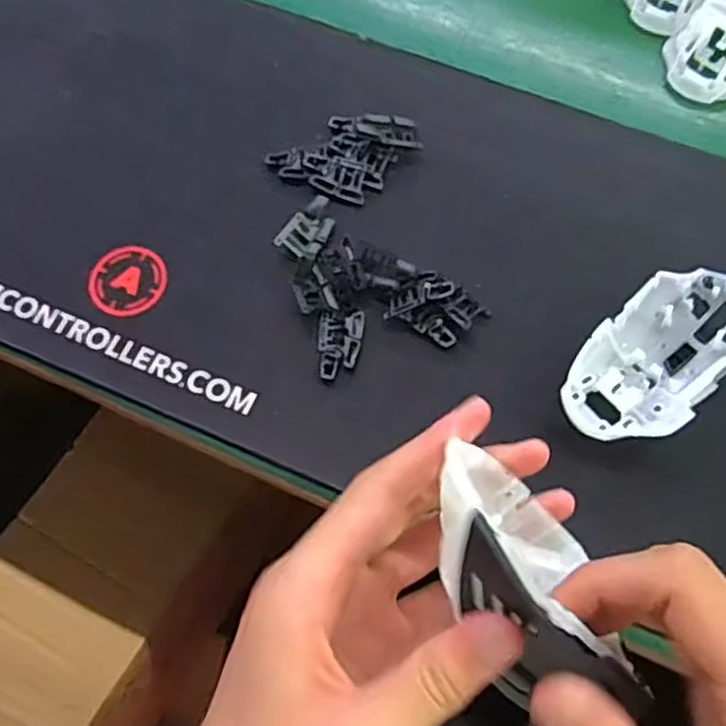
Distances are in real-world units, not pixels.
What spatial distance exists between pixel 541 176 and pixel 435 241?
0.279 ft

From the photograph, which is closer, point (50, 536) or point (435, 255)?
point (435, 255)

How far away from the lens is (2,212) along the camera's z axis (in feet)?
1.592

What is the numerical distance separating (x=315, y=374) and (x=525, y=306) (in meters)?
0.134

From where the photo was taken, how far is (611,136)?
18.73 inches

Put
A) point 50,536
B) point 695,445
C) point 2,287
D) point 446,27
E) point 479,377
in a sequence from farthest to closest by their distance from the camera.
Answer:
point 50,536 → point 446,27 → point 2,287 → point 479,377 → point 695,445

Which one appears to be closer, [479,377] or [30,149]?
[479,377]

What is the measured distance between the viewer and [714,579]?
0.195 m

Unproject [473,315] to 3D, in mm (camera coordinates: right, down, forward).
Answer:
(67, -28, 426)

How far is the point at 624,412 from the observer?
38.5 centimetres

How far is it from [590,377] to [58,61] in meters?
0.435

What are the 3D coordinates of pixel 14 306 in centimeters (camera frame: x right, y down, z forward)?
(-21.7, -3.4, 45.8)

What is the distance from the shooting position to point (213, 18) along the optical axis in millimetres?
538

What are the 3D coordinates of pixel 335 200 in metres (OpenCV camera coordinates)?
(-0.017, -0.103, 0.460)

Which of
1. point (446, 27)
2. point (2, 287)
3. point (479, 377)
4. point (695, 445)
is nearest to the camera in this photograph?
point (695, 445)

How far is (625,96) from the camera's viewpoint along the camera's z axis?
0.502m

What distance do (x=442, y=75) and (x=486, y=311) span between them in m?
0.189

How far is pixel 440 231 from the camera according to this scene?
452mm

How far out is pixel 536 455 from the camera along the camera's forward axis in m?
0.251

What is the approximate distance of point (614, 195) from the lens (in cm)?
45.5

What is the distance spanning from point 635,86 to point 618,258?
15.3cm

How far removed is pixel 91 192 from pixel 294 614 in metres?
0.369

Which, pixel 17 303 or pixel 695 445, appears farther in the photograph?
pixel 17 303
